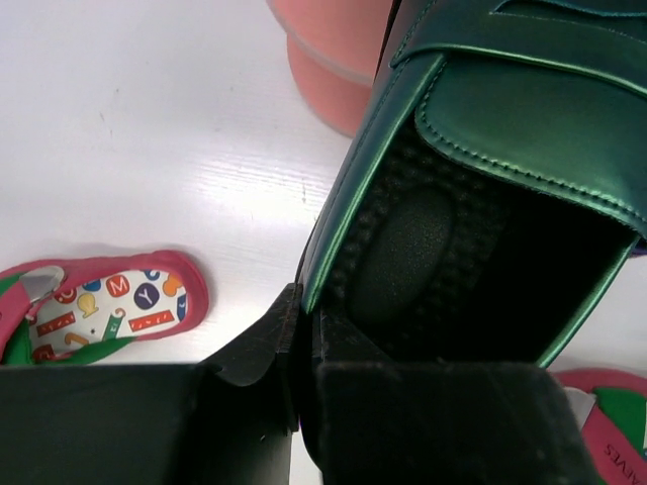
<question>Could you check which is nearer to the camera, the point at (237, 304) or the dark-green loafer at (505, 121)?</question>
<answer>The dark-green loafer at (505, 121)</answer>
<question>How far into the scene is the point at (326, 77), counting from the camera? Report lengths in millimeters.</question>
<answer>369 millimeters</answer>
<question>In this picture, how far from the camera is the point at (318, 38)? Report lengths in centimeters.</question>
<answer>20.4 centimeters</answer>
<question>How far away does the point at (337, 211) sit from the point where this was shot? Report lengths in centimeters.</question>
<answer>11.1 centimeters</answer>
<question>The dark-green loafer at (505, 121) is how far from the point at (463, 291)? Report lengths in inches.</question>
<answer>3.5 inches</answer>
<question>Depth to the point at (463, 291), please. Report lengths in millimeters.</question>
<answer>171 millimeters</answer>
